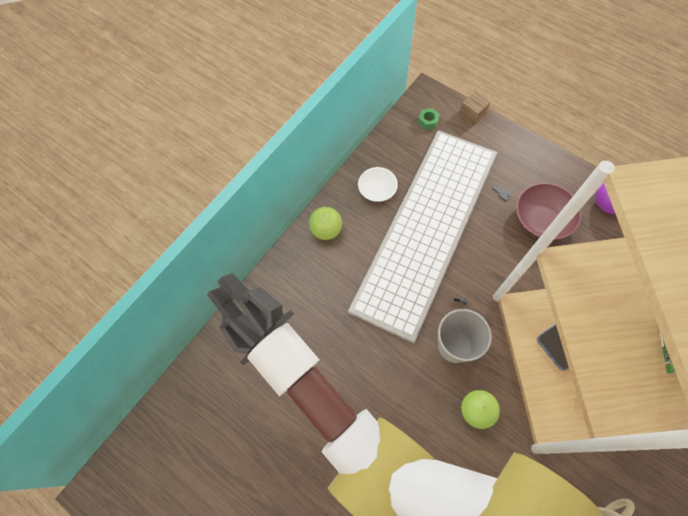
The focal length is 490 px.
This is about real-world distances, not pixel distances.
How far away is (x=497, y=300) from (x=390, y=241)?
0.729 ft

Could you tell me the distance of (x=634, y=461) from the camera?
0.80m

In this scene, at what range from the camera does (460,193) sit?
970mm

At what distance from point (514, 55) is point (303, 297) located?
1.93m

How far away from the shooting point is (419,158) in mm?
1023

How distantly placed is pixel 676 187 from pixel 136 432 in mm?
844

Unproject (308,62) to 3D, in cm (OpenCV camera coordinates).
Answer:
(-16.8, -91.9, 232.6)

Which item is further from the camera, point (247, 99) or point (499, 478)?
point (247, 99)

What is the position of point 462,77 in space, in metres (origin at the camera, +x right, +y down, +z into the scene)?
(0.541, -0.824, 2.265)

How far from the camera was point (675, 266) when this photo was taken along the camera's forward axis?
1.514 feet

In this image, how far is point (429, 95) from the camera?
1.08 m

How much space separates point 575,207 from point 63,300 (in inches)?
75.41

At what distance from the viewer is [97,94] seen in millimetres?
2290

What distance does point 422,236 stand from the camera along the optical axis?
3.087ft

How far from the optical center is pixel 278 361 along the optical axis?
0.56 metres

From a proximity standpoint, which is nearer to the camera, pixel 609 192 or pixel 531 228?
pixel 609 192

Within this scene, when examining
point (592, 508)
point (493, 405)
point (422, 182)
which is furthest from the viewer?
point (422, 182)
